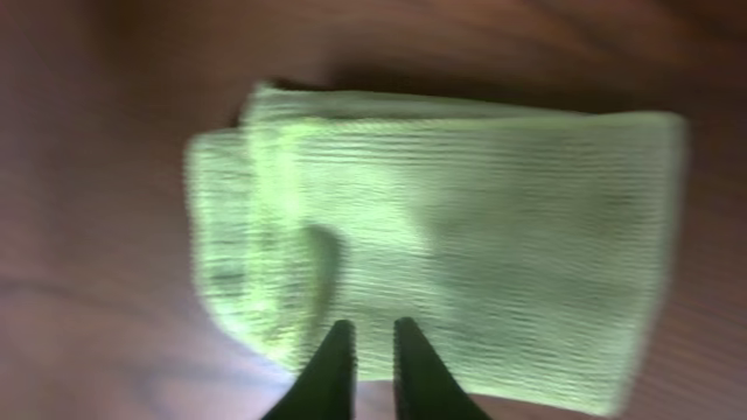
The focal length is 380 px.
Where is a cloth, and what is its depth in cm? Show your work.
Pixel: (465, 215)
Endpoints: (194, 233), (668, 266)
Apparent span = √((668 − 194)² + (266 − 233)²) = 475 px
Physical span ≈ 20.4 cm
Depth = focal length × physical span / apparent span = 380 × 20.4 / 475 = 16.3 cm
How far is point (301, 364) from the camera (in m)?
0.176
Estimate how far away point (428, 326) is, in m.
0.164
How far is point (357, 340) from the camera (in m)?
0.172
